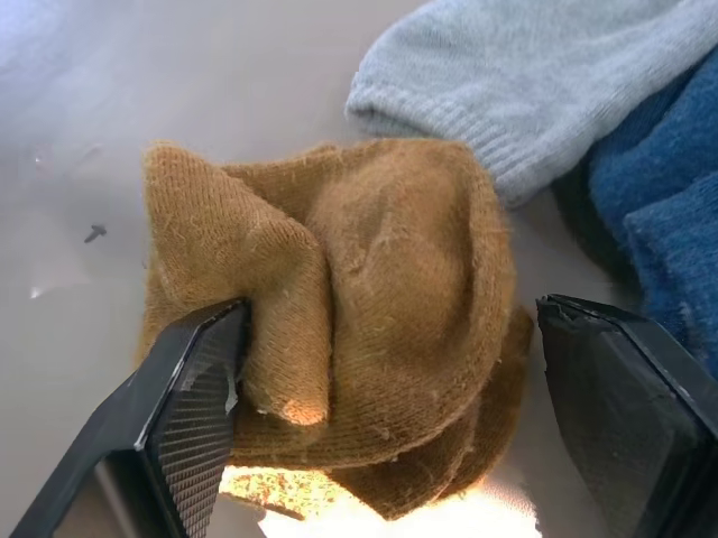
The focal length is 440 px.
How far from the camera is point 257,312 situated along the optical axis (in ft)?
0.305

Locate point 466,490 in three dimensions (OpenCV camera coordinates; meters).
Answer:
(0.024, 0.047, 0.093)

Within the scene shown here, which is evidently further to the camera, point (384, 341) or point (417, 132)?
point (417, 132)

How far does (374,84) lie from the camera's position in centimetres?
12.5

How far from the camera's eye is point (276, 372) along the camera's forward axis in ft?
0.272

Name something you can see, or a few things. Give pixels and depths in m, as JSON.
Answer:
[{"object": "mustard-yellow sock", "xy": [370, 304], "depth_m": 0.080}]

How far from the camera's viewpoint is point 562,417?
8.0 cm

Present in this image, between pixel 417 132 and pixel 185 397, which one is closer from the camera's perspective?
pixel 185 397

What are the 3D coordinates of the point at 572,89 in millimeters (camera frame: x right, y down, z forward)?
(55, -45, 110)

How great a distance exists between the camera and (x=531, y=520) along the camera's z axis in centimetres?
8.9

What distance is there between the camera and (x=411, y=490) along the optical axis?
0.084 meters

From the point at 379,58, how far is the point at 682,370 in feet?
0.357

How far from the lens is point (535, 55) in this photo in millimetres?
123

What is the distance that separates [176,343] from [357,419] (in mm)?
34

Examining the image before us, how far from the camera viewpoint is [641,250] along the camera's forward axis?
88 mm

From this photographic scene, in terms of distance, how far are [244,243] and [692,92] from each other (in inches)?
3.94

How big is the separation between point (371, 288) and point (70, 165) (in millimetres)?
134
